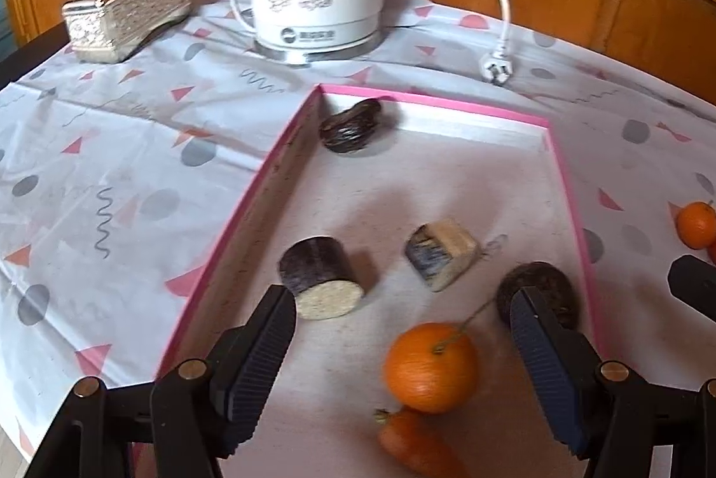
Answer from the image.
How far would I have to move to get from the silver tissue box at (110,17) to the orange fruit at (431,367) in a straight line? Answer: About 0.51m.
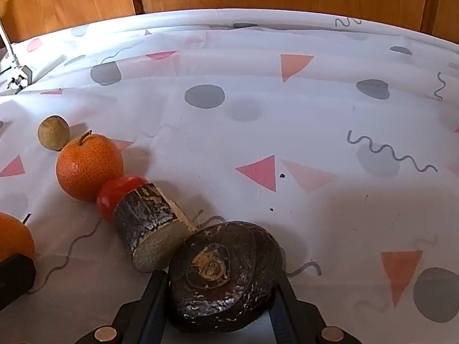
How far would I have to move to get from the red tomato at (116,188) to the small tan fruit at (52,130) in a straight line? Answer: About 0.09m.
